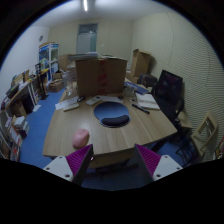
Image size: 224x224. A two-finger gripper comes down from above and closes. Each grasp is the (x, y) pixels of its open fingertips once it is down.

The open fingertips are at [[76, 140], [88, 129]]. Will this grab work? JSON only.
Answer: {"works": false, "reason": "finger_hits_object"}

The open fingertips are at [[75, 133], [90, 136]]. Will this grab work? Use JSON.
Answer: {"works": true}

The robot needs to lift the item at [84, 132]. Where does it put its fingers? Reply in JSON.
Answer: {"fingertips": [[71, 139], [87, 142]]}

